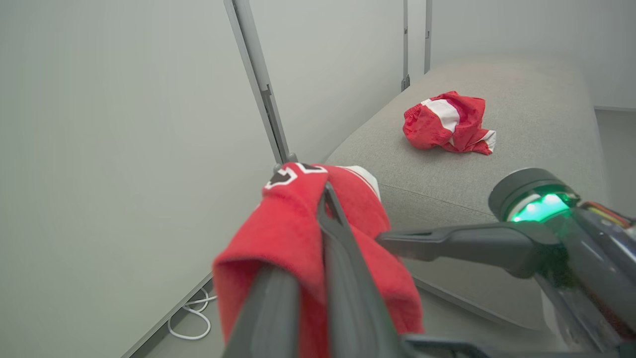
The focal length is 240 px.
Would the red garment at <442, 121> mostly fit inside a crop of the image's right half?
Yes
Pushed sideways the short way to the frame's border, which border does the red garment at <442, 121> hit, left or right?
Right
